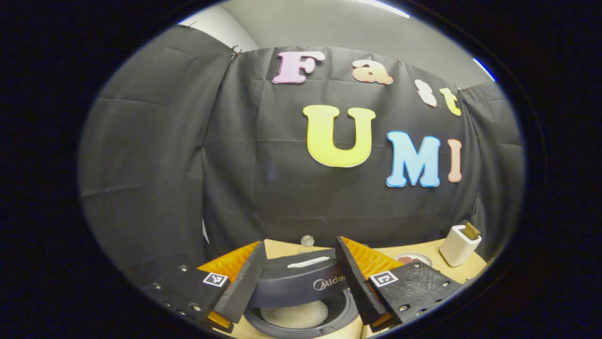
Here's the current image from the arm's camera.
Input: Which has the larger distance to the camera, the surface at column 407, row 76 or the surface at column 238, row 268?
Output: surface at column 407, row 76
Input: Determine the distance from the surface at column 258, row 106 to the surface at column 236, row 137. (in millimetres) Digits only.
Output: 227
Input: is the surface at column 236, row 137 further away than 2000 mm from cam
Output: No.
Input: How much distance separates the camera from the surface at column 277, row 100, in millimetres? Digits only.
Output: 720
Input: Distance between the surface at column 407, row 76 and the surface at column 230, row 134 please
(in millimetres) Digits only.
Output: 1226
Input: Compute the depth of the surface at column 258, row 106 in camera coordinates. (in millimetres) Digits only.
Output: 729
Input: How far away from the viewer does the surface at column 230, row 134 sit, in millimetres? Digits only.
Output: 725
